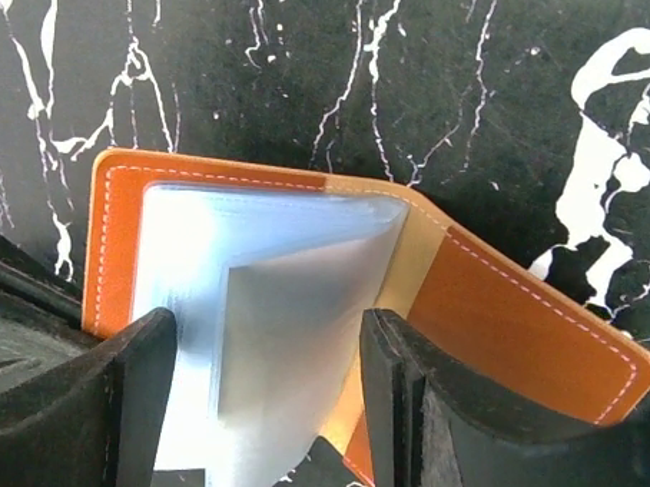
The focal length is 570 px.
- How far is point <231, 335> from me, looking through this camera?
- ~13.8 centimetres
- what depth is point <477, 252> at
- ~14.9 centimetres
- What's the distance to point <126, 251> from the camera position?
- ~13.8 centimetres
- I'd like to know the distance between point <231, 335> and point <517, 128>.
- ~8.7 centimetres
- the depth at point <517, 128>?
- ~14.1 centimetres
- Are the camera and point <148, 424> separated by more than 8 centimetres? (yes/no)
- yes
